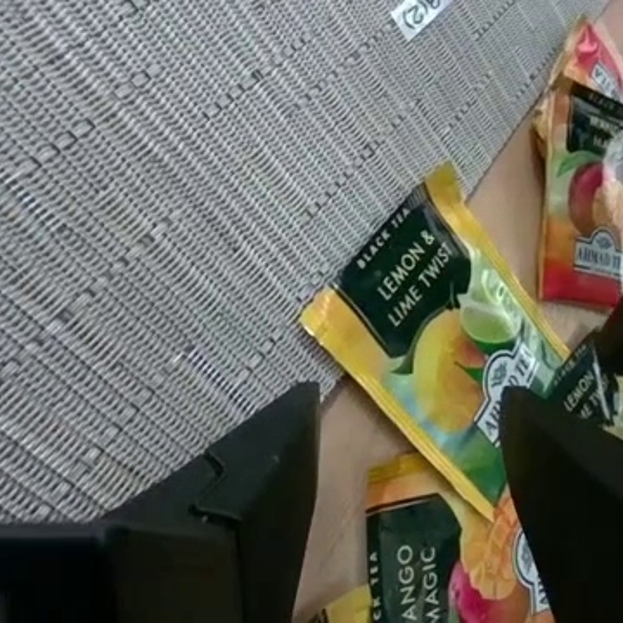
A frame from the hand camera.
Robot, how far are your fingertips from the yellow lemon-and-lime packet seen at 438,329, in centimetres? Leave out the unit.
Answer:
4.3
